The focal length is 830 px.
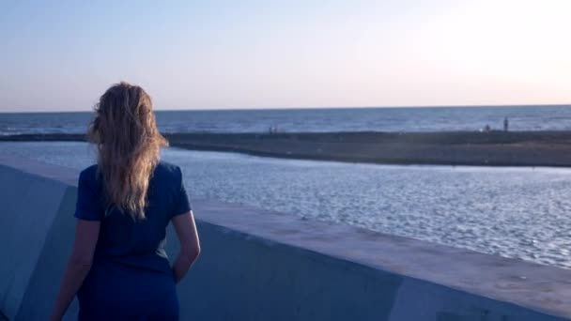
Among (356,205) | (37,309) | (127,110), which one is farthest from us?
(356,205)

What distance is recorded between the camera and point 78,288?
130 inches

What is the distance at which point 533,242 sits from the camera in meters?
11.3

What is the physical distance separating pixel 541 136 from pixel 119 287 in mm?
44585

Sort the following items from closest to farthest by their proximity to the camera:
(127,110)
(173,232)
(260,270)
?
1. (127,110)
2. (260,270)
3. (173,232)

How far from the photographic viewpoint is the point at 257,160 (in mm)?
31938

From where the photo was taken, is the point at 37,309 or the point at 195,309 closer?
the point at 195,309

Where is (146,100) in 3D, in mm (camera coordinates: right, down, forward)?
(-536, -229, 3180)

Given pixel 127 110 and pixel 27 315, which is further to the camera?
pixel 27 315

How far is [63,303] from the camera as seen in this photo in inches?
132

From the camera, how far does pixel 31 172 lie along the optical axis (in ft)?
25.7

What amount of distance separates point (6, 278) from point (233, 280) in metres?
3.16

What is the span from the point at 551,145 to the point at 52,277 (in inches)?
1314

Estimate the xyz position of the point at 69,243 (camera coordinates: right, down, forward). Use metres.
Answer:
(-1.63, 0.63, 6.25)

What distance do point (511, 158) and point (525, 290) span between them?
1099 inches

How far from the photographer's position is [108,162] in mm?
3115

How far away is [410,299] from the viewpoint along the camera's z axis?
3465 mm

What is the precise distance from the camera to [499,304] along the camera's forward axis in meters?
3.10

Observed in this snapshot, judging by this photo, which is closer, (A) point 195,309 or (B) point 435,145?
(A) point 195,309

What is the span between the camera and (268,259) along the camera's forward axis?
4.45m

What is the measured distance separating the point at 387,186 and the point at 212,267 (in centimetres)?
1556

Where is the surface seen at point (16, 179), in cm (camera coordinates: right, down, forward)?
(-250, 18, 770)

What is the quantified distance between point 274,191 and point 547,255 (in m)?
9.68
